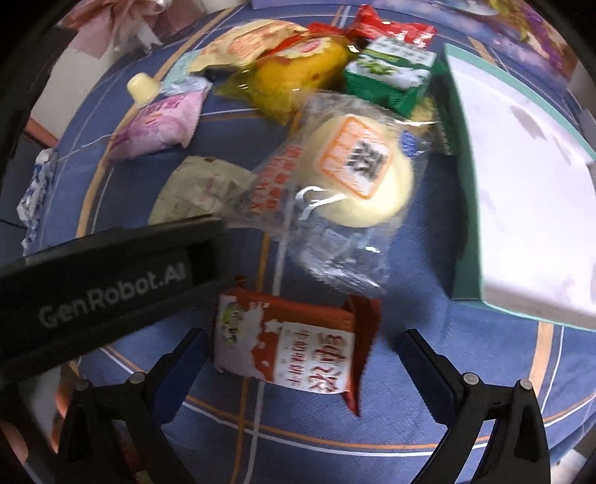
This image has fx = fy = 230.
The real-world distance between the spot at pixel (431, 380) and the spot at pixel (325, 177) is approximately 92 mm.
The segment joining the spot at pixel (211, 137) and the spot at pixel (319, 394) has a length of 181 mm.
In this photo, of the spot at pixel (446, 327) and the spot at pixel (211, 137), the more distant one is the spot at pixel (211, 137).
